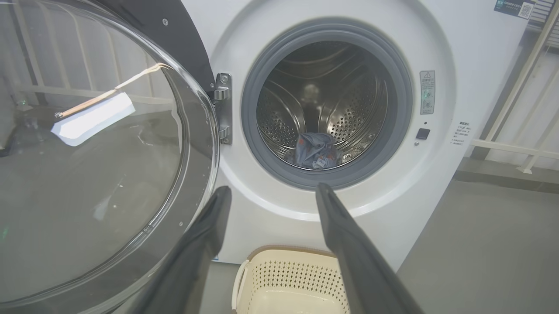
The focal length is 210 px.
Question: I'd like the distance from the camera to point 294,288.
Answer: 54.5 centimetres

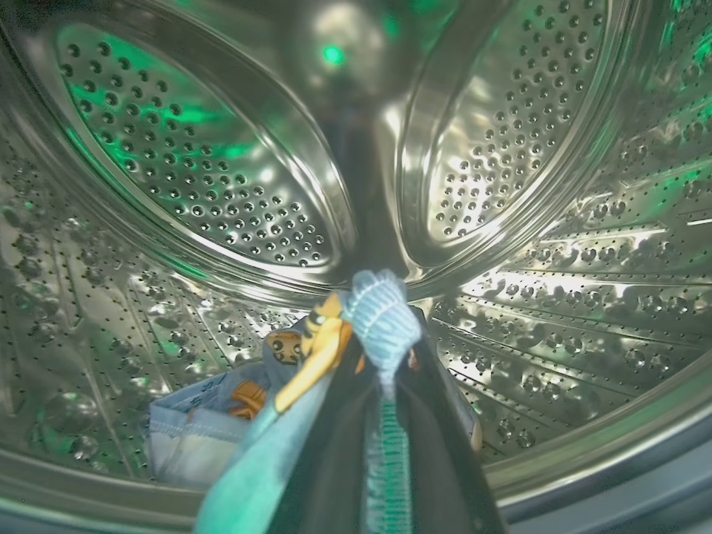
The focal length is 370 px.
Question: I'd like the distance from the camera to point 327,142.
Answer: 31.4 centimetres

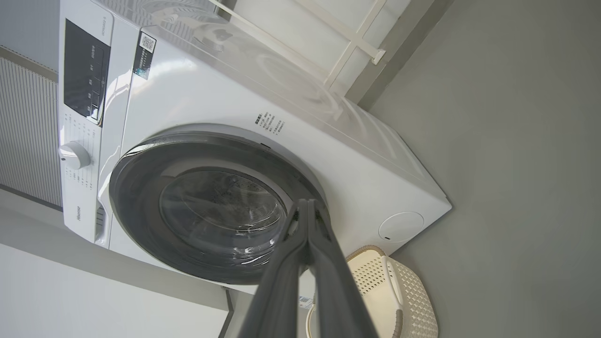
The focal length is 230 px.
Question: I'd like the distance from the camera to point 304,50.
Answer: 107.4 centimetres

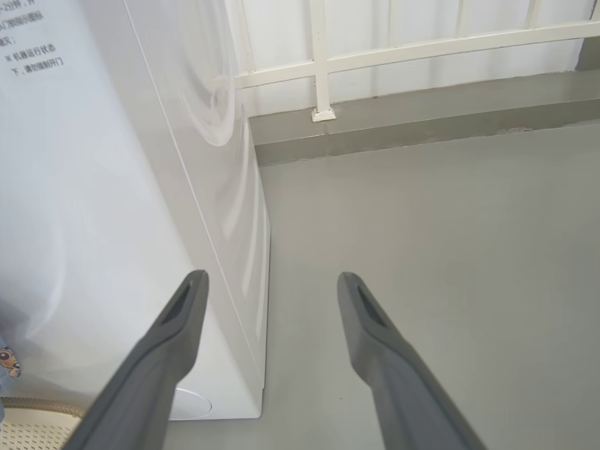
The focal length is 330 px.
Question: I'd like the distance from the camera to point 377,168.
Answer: 89.7 centimetres

